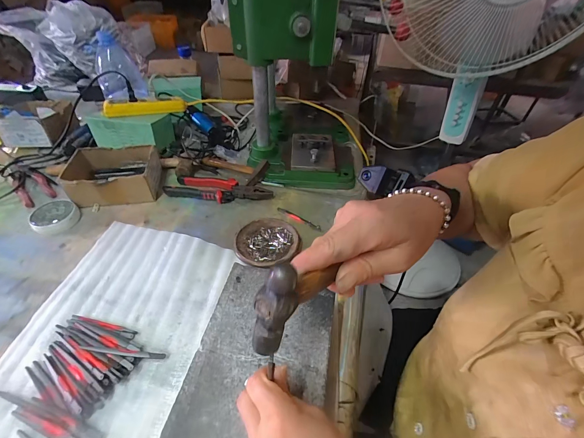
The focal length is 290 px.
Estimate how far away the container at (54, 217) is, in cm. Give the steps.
Edge pixels: (30, 226), (79, 208)
Physical size across the line of sight ~ 10.1 cm
Size in pixels = sqrt((79 - 30)**2 + (226 - 208)**2) = 52 px
Distance = focal length * physical size / size in pixels = 290 * 10.1 / 52 = 56.3 cm
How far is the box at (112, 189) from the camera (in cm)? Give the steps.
Edge pixels: (58, 179), (161, 173)
Physical size across the line of sight ~ 21.9 cm
Size in pixels = sqrt((161 - 58)**2 + (179 - 173)**2) = 103 px
Distance = focal length * physical size / size in pixels = 290 * 21.9 / 103 = 61.7 cm
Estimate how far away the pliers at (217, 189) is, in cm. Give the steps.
Edge pixels: (163, 187), (273, 194)
Physical size across the line of sight ~ 23.4 cm
Size in pixels = sqrt((273 - 163)**2 + (194 - 187)**2) = 110 px
Distance = focal length * physical size / size in pixels = 290 * 23.4 / 110 = 61.7 cm
